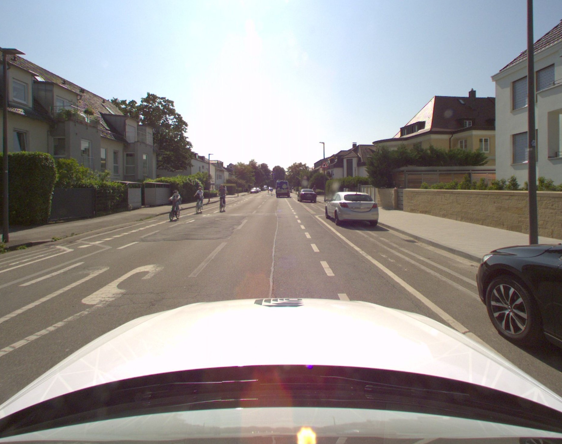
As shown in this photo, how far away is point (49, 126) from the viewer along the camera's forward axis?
19023 millimetres

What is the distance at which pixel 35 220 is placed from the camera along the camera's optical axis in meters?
12.8

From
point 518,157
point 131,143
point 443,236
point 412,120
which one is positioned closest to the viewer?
point 443,236

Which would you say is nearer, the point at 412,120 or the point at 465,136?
the point at 465,136

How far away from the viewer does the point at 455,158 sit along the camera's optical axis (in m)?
20.7

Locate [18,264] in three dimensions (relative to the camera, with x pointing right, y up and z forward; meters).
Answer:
(-5.74, -0.89, 6.43)

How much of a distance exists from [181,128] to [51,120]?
81.2 ft

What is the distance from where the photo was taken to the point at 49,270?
19.1 ft

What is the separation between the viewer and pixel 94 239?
949 cm

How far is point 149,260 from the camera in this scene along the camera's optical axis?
6.35 meters

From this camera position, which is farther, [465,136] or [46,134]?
[465,136]

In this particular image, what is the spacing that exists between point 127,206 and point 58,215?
6.18 metres

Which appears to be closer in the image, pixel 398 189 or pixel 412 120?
pixel 398 189

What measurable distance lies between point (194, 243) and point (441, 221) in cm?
967

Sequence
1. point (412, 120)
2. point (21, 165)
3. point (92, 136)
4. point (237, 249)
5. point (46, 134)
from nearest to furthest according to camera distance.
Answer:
point (237, 249), point (21, 165), point (46, 134), point (92, 136), point (412, 120)

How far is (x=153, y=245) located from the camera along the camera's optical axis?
26.6 feet

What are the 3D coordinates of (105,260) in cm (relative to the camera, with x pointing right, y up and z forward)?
(-388, -81, 655)

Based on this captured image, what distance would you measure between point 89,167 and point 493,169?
2877 centimetres

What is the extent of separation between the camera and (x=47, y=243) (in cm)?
955

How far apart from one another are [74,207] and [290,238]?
1302 centimetres

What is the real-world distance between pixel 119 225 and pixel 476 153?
22788mm

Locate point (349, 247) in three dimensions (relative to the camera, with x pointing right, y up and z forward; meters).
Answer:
(1.73, -0.61, 7.64)

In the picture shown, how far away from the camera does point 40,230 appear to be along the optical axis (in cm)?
1133
